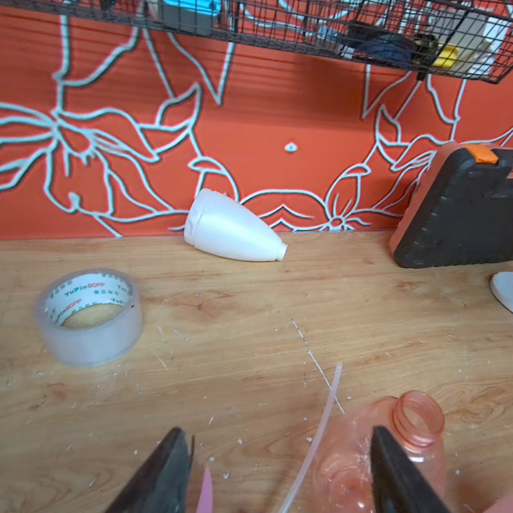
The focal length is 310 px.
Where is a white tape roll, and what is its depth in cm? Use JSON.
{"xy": [94, 346], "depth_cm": 29.4}
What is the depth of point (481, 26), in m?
0.315
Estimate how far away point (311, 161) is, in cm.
51.7
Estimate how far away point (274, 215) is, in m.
0.552
